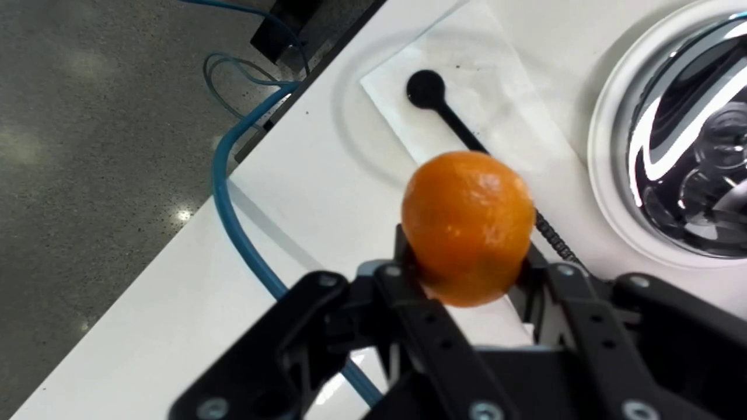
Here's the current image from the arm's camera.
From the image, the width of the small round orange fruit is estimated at 0.044 m.
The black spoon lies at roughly 0.241 m from the camera.
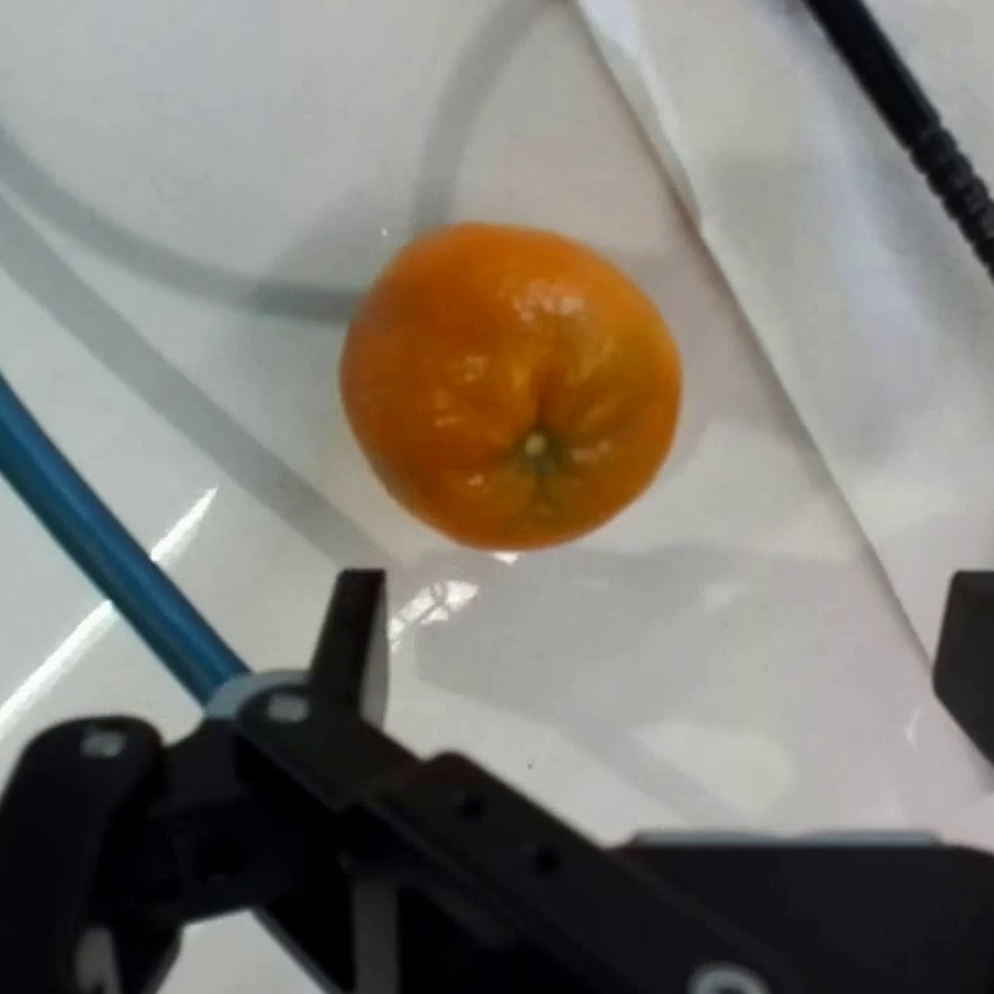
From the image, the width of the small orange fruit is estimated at 0.055 m.
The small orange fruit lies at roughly 0.154 m from the camera.
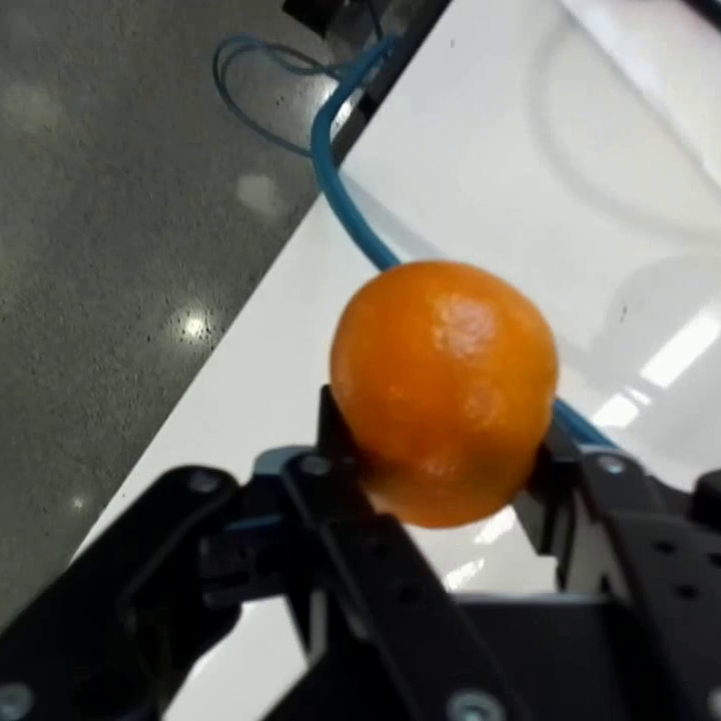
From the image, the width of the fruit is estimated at 0.045 m.
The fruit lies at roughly 0.142 m from the camera.
